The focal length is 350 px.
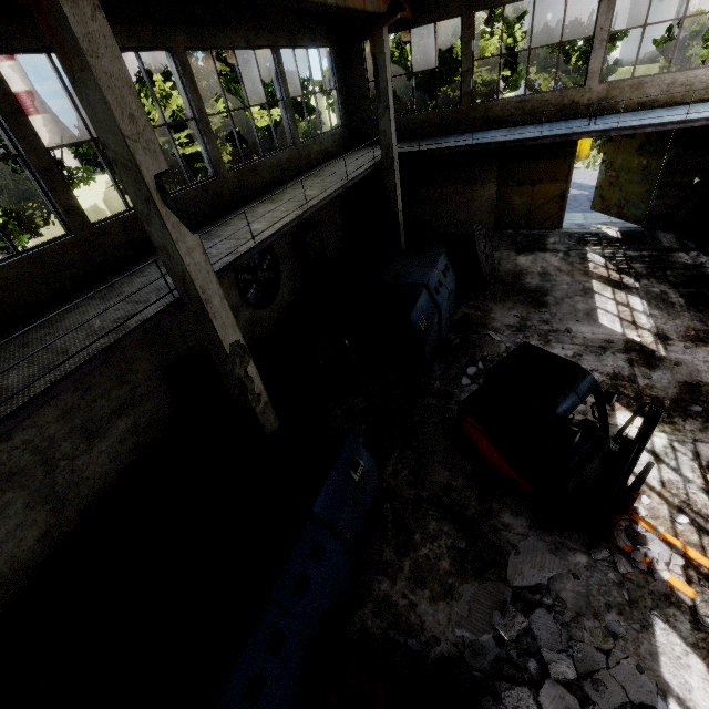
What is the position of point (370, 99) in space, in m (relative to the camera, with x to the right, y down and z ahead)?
(0.64, -10.19, 14.14)

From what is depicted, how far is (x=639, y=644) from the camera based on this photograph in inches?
182

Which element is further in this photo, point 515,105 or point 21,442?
point 515,105

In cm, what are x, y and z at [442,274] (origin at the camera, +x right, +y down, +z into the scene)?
(258, -236, 1040)

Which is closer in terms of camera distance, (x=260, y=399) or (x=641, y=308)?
(x=260, y=399)

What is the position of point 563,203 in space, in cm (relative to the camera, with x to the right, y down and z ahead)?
(861, -623, 1461)

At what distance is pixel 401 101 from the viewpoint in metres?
15.2

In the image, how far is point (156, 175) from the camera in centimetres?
480

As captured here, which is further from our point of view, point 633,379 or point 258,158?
point 258,158

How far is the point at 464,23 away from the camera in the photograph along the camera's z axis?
12.2 meters

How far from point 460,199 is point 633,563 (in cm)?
1446

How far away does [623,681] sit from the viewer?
438 centimetres

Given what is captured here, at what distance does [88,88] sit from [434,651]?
8320 millimetres

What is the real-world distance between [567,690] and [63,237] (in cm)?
1024

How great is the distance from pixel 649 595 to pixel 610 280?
9593 millimetres

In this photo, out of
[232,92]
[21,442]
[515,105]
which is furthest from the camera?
[232,92]

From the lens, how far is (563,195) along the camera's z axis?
14.4 metres

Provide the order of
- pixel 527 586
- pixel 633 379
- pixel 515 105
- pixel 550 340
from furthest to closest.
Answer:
1. pixel 515 105
2. pixel 550 340
3. pixel 633 379
4. pixel 527 586

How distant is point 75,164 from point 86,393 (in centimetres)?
8785

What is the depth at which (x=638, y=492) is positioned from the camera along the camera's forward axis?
219 inches

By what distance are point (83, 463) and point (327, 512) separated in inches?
214

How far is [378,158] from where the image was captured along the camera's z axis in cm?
1280

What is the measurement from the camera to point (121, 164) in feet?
15.0
